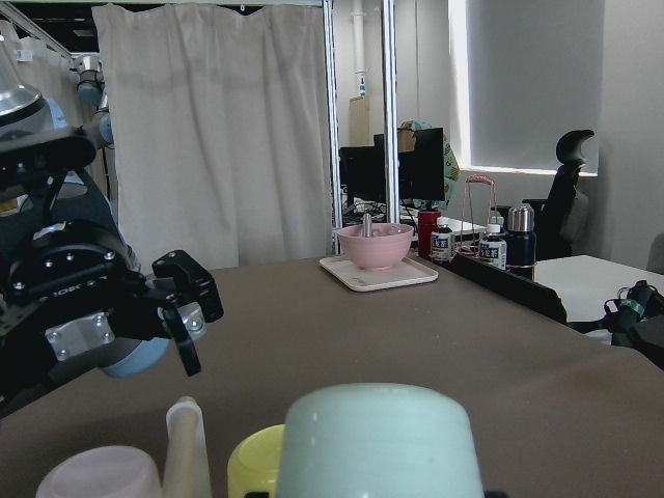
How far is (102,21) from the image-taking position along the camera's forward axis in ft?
5.541

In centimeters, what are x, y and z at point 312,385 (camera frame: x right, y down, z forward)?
(-2.8, 19.0, 66.1)

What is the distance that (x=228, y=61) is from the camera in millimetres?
1815

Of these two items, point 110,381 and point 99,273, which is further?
point 110,381

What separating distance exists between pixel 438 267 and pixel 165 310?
1.012 m

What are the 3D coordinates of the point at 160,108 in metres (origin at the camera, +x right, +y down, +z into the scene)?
(-0.643, -0.517, 1.783)

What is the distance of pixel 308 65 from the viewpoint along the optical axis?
186.3 centimetres

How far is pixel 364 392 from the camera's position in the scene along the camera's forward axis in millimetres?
131

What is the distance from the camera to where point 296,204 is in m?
1.925

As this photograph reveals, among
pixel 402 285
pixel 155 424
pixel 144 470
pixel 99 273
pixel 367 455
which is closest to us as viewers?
pixel 367 455

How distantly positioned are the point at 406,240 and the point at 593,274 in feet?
1.979

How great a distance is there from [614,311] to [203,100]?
148.7 cm

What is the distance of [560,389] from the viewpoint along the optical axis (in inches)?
24.03

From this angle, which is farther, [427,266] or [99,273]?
[427,266]

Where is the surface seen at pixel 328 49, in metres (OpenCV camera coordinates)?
(-0.019, -0.771, 1.865)

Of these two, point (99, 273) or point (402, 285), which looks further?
point (402, 285)

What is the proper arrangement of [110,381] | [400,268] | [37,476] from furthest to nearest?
[400,268] → [110,381] → [37,476]

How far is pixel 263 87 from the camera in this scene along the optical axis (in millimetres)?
1861

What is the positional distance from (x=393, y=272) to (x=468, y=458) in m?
1.069

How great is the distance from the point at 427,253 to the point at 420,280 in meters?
0.250

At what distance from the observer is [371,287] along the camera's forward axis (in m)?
1.062

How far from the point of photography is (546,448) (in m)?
0.499

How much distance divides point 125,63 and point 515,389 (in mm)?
1713
